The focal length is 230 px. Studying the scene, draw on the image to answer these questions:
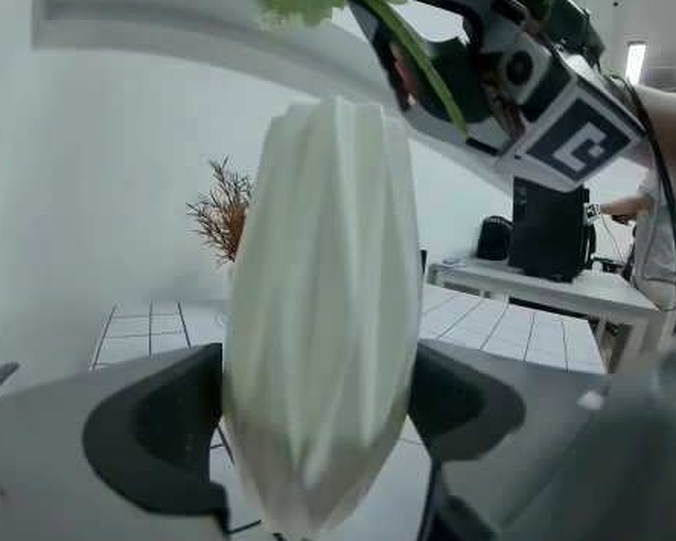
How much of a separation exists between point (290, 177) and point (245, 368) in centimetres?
5.7

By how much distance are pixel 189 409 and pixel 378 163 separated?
93 millimetres

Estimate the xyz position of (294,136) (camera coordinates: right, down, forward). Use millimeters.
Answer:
(-12, -38, 57)

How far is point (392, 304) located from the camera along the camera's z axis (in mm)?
64

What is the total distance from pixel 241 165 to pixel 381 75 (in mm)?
618

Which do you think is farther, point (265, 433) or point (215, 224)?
point (215, 224)

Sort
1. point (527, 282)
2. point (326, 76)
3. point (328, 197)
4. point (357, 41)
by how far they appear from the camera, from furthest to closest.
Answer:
point (527, 282)
point (326, 76)
point (357, 41)
point (328, 197)

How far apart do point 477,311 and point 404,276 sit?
529 mm

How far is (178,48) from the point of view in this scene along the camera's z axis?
12.94 inches

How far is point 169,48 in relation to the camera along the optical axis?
31.6 cm

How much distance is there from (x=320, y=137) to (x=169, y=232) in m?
0.559

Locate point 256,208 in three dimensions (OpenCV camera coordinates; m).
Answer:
(-0.024, -0.018, 0.062)

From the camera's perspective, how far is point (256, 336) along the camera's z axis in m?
0.062

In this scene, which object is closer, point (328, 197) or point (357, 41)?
point (328, 197)

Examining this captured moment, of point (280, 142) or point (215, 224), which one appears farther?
point (215, 224)

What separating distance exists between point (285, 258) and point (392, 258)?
0.096 feet

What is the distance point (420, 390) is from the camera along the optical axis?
0.077 meters

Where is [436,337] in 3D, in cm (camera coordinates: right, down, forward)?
(16.4, 11.5, 37.5)

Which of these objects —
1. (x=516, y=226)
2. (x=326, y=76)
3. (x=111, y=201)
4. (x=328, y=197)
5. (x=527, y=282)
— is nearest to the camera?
(x=328, y=197)

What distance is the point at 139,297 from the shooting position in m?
0.439

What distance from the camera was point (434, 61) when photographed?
3.98 inches

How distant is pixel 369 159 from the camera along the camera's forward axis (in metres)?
0.059

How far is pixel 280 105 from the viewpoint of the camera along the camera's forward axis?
0.538 meters
